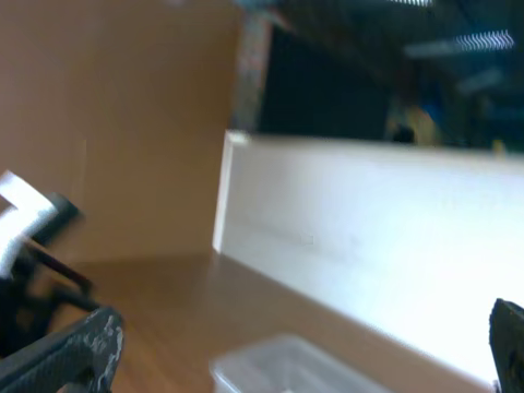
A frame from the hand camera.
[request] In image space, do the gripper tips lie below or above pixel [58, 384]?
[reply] above
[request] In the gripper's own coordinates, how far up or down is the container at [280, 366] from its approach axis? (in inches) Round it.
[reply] 12 down
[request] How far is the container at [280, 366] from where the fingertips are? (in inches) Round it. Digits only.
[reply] 15
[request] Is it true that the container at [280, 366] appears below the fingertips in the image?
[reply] yes
